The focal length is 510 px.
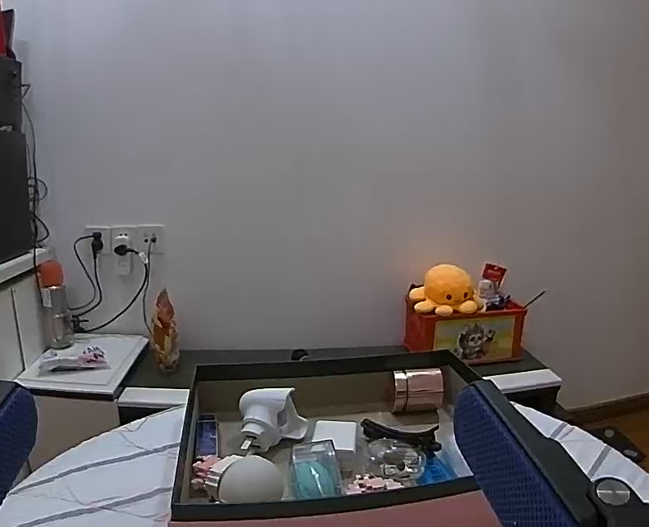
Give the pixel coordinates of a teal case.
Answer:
(317, 470)

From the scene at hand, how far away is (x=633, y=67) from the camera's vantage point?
1.52m

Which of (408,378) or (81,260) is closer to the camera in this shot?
(408,378)

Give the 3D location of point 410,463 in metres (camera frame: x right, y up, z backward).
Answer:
(0.073, -0.158, -0.378)

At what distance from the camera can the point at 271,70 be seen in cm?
139.1

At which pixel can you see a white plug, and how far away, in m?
(266, 413), 0.432 m

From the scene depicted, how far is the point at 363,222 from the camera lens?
1505 millimetres

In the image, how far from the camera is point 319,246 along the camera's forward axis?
150.2 cm

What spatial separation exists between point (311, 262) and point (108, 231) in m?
0.62

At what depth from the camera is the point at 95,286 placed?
1.44 meters

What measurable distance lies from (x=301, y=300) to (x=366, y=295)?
19.9 cm

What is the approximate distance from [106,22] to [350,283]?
3.593 feet

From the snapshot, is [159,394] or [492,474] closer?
[492,474]

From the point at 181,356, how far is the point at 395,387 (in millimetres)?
1065

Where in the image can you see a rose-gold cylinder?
(418, 380)

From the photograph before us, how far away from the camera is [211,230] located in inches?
57.31

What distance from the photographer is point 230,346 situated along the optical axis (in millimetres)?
1523

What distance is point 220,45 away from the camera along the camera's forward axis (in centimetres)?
135.9

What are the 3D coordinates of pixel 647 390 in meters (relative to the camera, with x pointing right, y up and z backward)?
(1.383, -0.536, -1.769)

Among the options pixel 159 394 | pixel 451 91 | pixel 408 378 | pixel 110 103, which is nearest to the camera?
pixel 408 378
